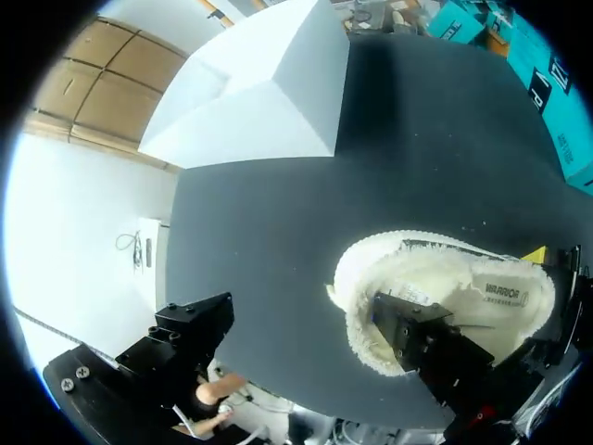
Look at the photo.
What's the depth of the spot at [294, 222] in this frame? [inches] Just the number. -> 10
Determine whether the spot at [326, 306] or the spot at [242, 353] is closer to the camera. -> spot at [326, 306]
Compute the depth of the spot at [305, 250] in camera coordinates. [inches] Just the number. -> 9
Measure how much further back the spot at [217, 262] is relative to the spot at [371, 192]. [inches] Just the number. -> 4
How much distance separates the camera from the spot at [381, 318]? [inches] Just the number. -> 4
